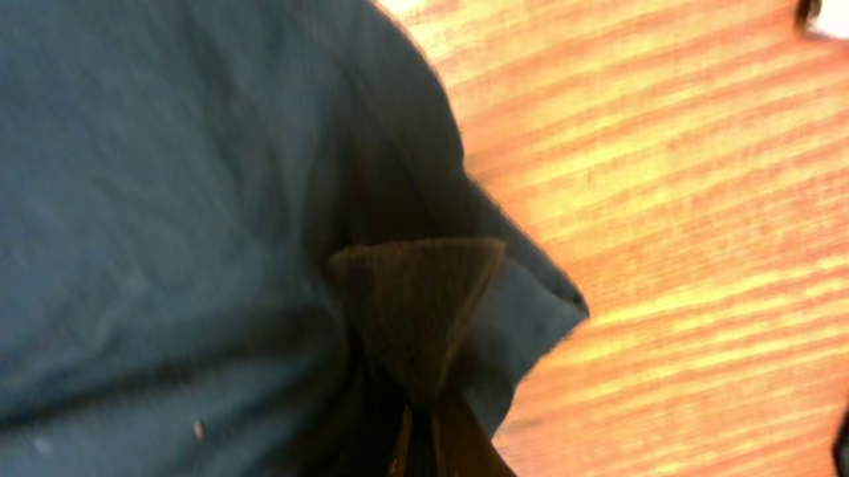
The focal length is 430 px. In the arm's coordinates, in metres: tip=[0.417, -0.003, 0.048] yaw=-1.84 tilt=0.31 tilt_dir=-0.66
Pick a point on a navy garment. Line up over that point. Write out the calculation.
Navy garment: pixel (231, 145)
Spot straight below the gripper: (401, 315)
Offset right in the image ≈ -0.054 m
Offset up in the image ≈ 0.058 m
Image right, in the arm's axes = (cos(yaw), sin(yaw)) = (cos(-1.84), sin(-1.84)) = (-0.266, -0.964)
Image up, in the arm's axes = (-sin(yaw), cos(yaw)) = (0.964, -0.266)
Move = offset right × image right + offset up × image up = -0.054 × (-0.266, -0.964) + 0.058 × (0.964, -0.266) = (0.070, 0.037) m
Goal = tip + move = (0.417, -0.003) + (0.070, 0.037) = (0.487, 0.034) m
Length of the move = √(0.070² + 0.037²) = 0.079 m
Lined up already (within 0.02 m)? 0.079 ≥ 0.02, so no
